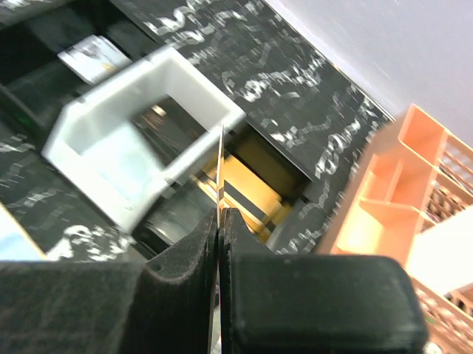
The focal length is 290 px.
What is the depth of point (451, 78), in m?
0.457
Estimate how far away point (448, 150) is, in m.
0.442
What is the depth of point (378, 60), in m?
0.509
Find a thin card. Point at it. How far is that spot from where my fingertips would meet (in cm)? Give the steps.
Where the fingertips would meet: at (221, 212), depth ≈ 14.9 cm
Thin card: at (94, 58), depth ≈ 37.8 cm
Ahead = object depth - fingertip depth = 37.8 - 14.9 = 22.9 cm
Right of the fingertips ≈ -17.9 cm
Down from the fingertips ≈ -17.6 cm
Distance = sqrt(ahead^2 + right^2 + down^2) = sqrt(22.9^2 + (-17.9)^2 + (-17.6)^2) = 34.0 cm
